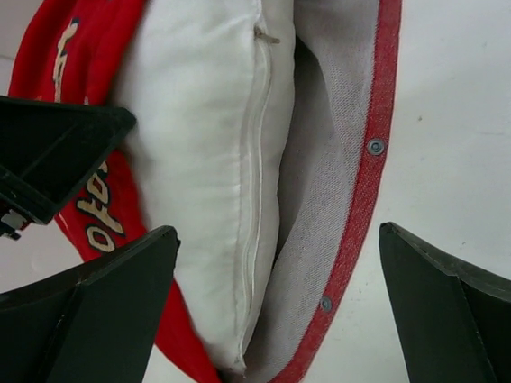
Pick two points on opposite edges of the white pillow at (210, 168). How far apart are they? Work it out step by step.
True size ≈ 9.9 cm
Endpoints: (132, 167), (277, 170)
Size in the image = sqrt((277 - 132)^2 + (170 - 167)^2) = 145 px
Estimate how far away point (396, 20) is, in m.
0.250
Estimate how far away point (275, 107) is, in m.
0.242
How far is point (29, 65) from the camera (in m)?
0.302
